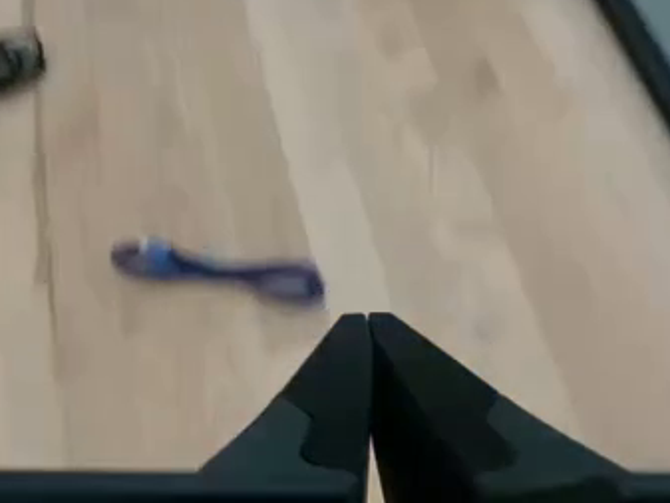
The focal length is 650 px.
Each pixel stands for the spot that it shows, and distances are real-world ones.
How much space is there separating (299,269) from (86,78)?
245 mm

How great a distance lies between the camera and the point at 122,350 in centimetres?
43.2

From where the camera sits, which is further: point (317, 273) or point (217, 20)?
point (217, 20)

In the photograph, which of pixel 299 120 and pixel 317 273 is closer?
pixel 317 273

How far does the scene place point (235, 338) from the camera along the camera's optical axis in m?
0.437

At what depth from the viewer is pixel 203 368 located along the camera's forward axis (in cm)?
42.8

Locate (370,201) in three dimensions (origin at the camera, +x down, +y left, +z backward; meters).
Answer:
(-0.037, -0.026, -0.479)

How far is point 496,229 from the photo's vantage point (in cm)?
47.2

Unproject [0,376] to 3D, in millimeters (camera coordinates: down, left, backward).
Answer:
(84, 225, -424)

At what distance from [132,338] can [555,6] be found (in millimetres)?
437

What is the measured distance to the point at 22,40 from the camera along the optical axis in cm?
52.5

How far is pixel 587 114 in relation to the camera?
1.674 ft

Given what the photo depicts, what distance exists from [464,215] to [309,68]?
0.576 feet

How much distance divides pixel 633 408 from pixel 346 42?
1.134 feet

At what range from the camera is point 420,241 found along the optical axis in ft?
1.534

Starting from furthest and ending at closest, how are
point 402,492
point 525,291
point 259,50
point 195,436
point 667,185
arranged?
point 259,50 > point 667,185 > point 525,291 > point 195,436 > point 402,492

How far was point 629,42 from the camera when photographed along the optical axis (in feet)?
1.725
